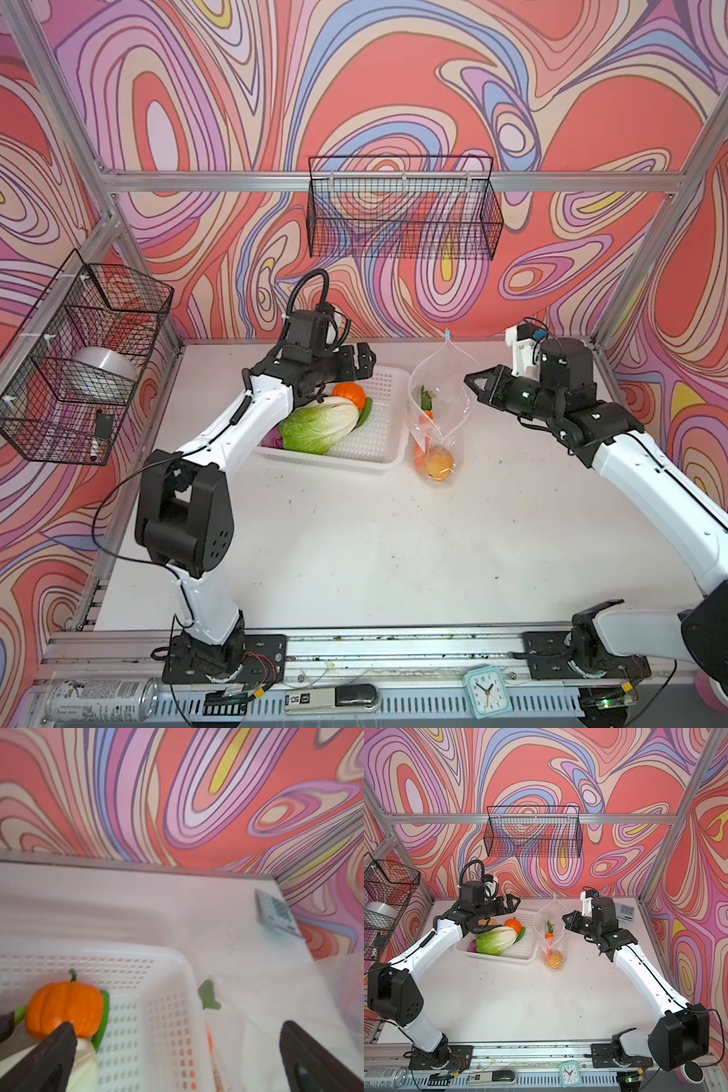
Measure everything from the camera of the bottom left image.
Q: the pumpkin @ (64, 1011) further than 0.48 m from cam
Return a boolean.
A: False
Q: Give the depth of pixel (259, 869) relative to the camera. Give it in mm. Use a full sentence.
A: Looking through the camera, pixel (259, 869) is about 731 mm away.
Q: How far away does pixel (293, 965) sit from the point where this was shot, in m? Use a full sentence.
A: The camera is separated from pixel (293, 965) by 0.592 m.
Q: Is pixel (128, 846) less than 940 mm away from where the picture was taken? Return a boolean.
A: True
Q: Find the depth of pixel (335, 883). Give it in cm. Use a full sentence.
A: Pixel (335, 883) sits 66.2 cm from the camera.
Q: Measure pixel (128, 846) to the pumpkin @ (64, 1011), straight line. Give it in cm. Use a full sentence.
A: The 3D distance between pixel (128, 846) and the pumpkin @ (64, 1011) comes to 32.0 cm.
